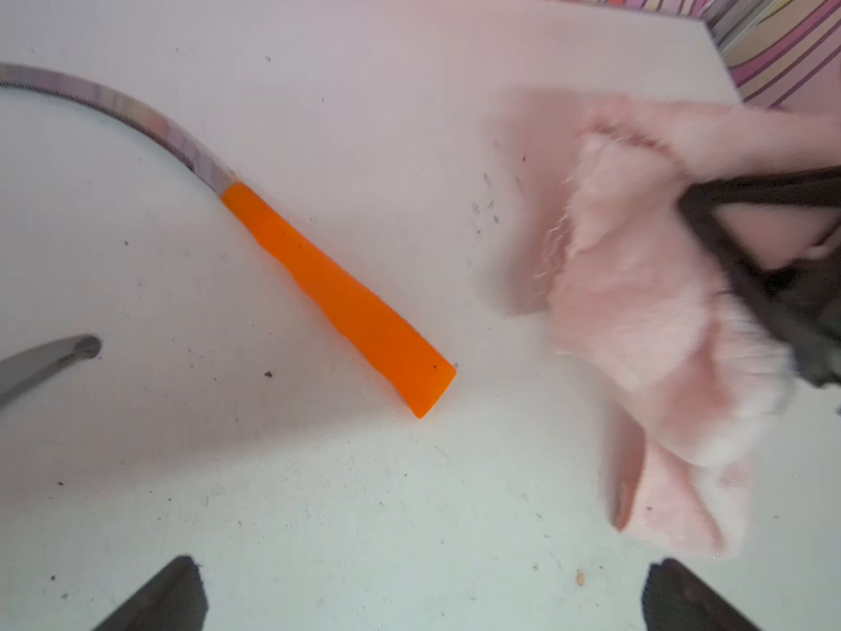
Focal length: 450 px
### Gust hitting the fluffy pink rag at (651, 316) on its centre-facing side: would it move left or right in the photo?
right

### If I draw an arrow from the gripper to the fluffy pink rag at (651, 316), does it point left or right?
right

